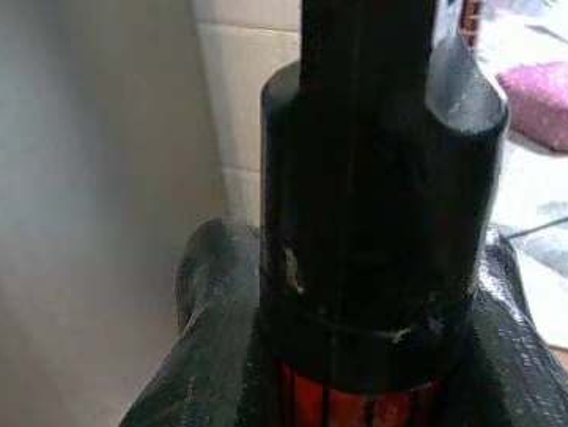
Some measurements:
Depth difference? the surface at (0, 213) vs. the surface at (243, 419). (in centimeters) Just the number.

44.8

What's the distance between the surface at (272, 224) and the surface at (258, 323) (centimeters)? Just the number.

1.5

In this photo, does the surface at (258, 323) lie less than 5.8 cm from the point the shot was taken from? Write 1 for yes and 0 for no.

0

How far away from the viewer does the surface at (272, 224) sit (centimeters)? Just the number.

6.6

